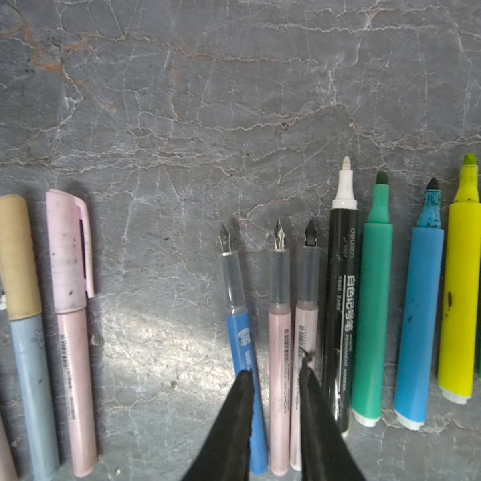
> Shift needed to aim at the black marker near (343,227), excluding any forward motion? Measure in cm. Round it.
right 4, up 3
> Does the ray from the fingers go within 4.6 cm of the pale pink pen near (65,207)?
no
> Guess how far the blue pen near (413,386) is from the lens. Measure in cm. Round it.
14
